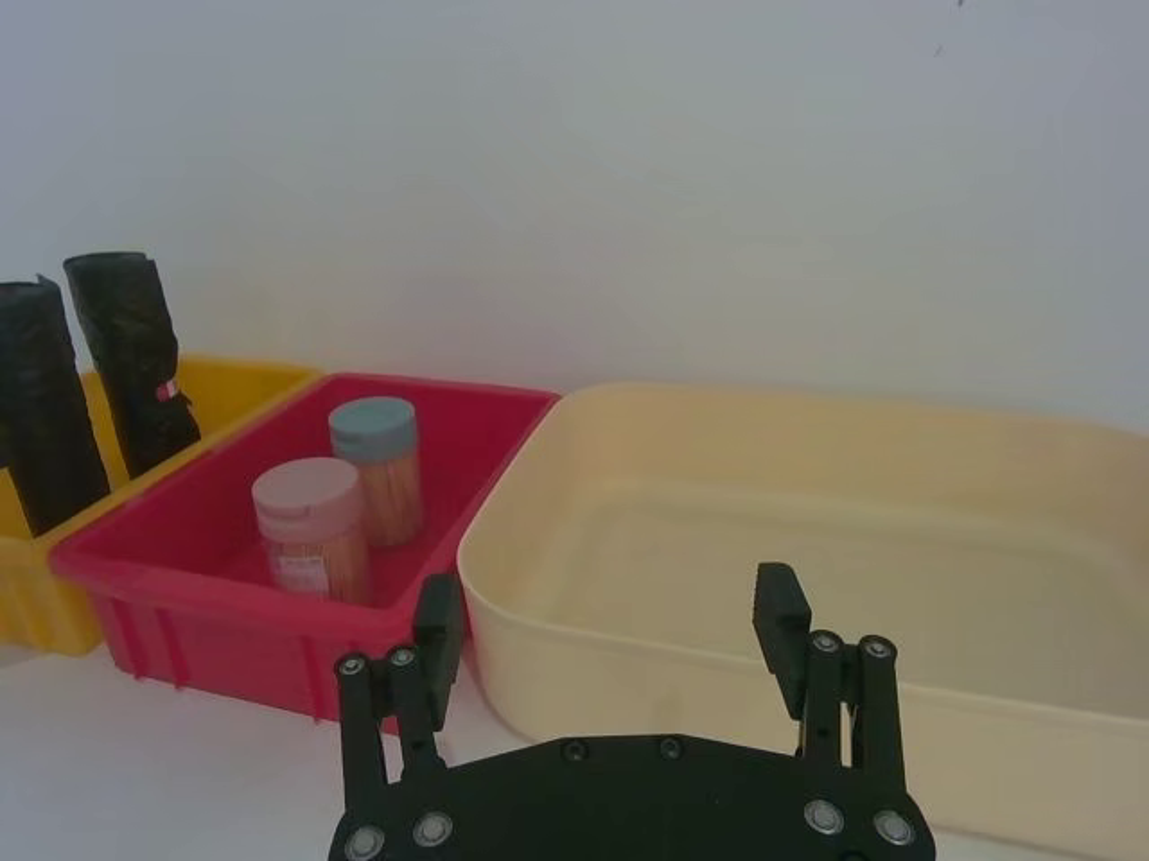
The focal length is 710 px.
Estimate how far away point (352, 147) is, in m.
0.505
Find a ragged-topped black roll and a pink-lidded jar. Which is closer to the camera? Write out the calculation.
Ragged-topped black roll: pixel (117, 295), depth ≈ 41.7 cm
Pink-lidded jar: pixel (309, 501), depth ≈ 32.8 cm
Comparison: 32.8 < 41.7
Answer: pink-lidded jar
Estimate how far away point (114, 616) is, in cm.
31.8
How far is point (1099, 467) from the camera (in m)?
0.413
